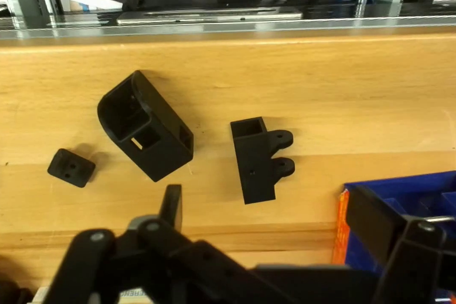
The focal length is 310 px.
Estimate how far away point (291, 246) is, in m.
0.401
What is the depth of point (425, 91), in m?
0.293
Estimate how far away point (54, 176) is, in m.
0.312
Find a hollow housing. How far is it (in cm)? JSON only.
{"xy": [165, 144], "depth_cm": 26.2}
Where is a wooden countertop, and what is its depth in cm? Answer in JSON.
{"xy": [380, 99], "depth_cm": 29.6}
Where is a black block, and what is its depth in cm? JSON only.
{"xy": [71, 169], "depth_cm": 31.0}
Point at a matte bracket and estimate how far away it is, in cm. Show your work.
Pixel: (253, 162)
Endpoints: (259, 117), (274, 199)
Size in pixels = √((274 - 259)² + (199 - 117)²) = 83 px
Actual size ≈ 8.3 cm
Distance = focal length · actual size / size in pixels = 310 · 8.3 / 83 = 31.0 cm
